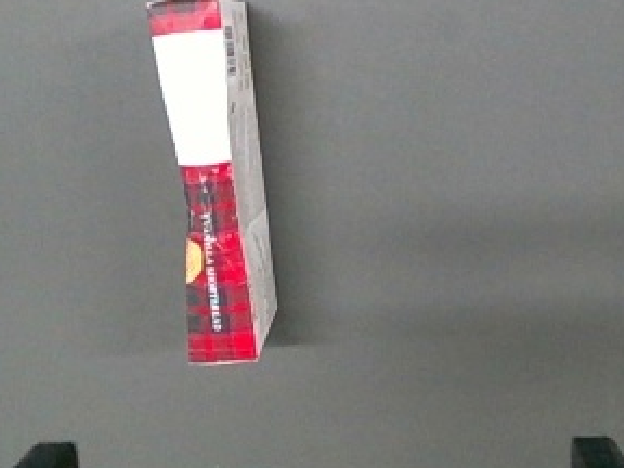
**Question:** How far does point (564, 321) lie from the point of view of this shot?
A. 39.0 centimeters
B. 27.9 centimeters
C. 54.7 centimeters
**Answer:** C. 54.7 centimeters

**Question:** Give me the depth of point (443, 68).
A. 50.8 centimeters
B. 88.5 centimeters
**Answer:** A. 50.8 centimeters

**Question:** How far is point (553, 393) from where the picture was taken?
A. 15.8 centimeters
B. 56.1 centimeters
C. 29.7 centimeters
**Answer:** B. 56.1 centimeters

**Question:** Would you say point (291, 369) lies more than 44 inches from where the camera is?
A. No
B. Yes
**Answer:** A. No

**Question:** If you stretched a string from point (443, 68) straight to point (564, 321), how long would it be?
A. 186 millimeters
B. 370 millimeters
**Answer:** A. 186 millimeters

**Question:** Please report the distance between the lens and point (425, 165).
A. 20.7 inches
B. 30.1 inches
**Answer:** A. 20.7 inches

